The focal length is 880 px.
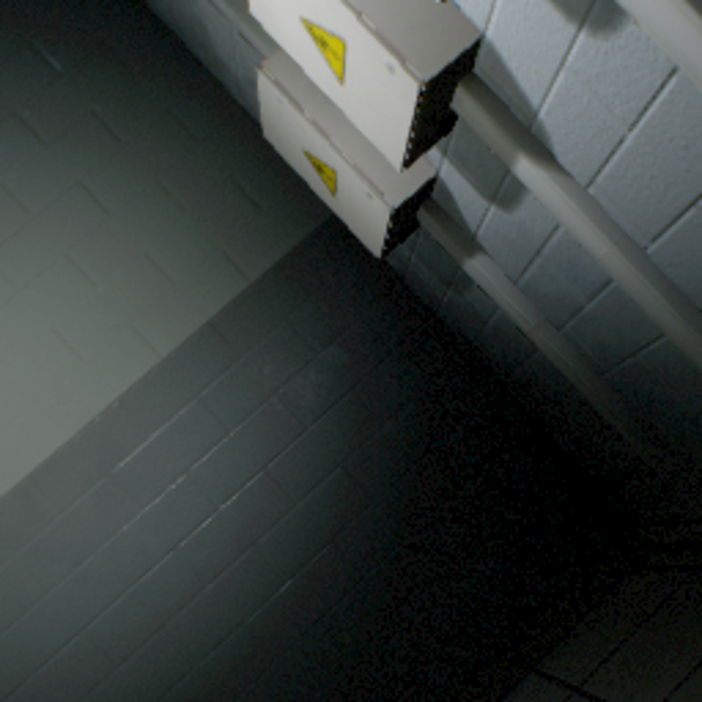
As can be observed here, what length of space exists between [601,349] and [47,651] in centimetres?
196

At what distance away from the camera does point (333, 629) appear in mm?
2825

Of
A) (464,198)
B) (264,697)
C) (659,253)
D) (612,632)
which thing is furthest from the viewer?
(264,697)

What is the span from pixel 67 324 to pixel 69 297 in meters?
0.10

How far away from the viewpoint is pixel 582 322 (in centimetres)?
221

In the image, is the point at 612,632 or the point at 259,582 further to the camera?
the point at 259,582

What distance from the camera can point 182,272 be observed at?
10.2 ft

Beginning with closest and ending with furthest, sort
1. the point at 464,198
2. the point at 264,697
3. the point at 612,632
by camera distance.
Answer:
the point at 464,198
the point at 612,632
the point at 264,697

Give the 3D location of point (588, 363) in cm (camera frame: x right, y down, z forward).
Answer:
(64, 4, 235)

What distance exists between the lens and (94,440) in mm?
2943

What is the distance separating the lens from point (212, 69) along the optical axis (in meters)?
3.24

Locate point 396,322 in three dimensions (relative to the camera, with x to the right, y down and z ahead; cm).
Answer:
(16, -8, 309)

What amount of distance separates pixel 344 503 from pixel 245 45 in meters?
1.46

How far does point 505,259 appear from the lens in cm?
233

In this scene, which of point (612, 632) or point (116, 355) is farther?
point (116, 355)

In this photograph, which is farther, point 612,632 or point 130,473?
point 130,473

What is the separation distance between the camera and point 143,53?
3.28 m

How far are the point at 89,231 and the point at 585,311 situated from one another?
70.0 inches

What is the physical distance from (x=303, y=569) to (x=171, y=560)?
1.42 ft

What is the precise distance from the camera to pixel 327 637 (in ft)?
9.25

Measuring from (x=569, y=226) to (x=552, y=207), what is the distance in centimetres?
5

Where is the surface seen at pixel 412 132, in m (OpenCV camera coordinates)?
(0.13, -0.44, 1.88)

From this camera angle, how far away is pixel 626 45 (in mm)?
1430
